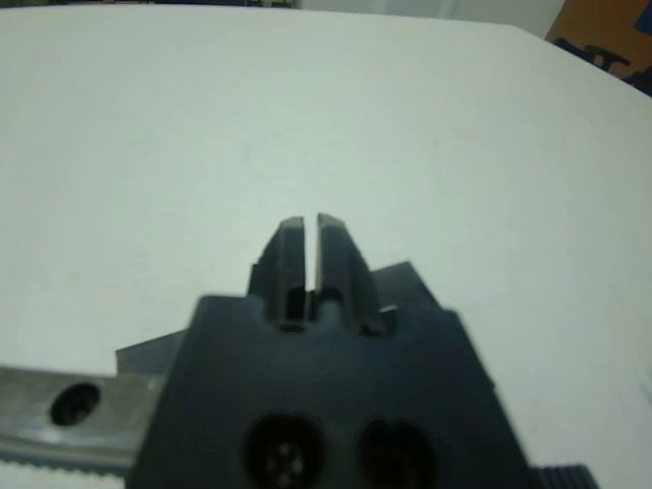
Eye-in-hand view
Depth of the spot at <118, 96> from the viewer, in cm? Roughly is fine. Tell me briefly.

Roughly 22 cm from the viewpoint.

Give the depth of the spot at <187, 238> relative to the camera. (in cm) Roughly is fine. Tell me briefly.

15 cm.

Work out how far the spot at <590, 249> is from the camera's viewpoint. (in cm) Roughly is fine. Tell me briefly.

18 cm or so.

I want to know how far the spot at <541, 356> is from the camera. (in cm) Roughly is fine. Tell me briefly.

13 cm or so.

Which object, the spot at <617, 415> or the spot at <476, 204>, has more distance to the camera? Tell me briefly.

The spot at <476, 204> lies farther out.

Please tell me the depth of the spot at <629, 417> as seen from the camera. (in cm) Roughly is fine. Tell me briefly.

The spot at <629, 417> sits about 11 cm away.

